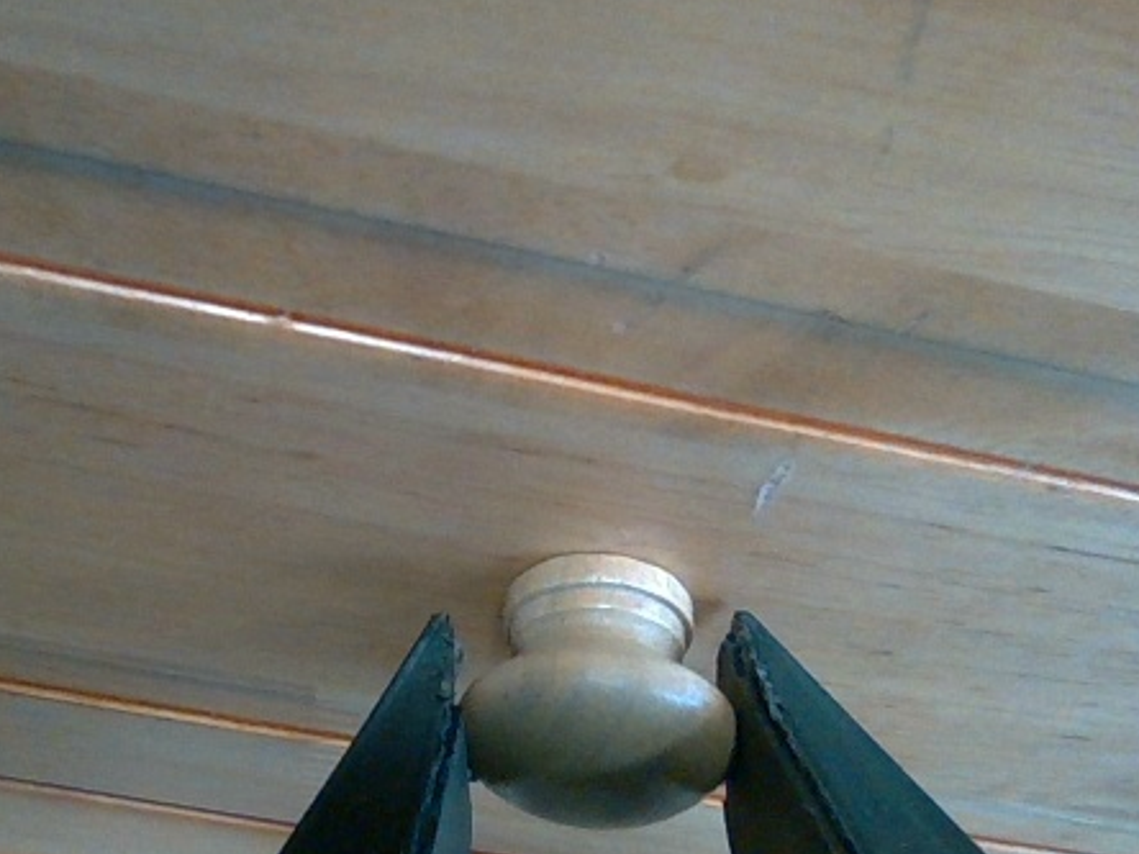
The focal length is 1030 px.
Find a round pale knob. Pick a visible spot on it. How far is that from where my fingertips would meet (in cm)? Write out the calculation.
Where the fingertips would meet: at (563, 644), depth ≈ 10.0 cm
Round pale knob: at (593, 729), depth ≈ 8.6 cm
Forward = object depth − fingertip depth = 8.6 − 10.0 = -1.4 cm
Right of the fingertips ≈ 0.1 cm
Down from the fingertips ≈ 0.4 cm
Total distance = √(forward² + right² + down²) = √((-1.4)² + 0.1² + 0.4²) = 1.5 cm
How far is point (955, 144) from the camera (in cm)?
6.4
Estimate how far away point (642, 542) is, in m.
0.09
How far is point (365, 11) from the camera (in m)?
0.06
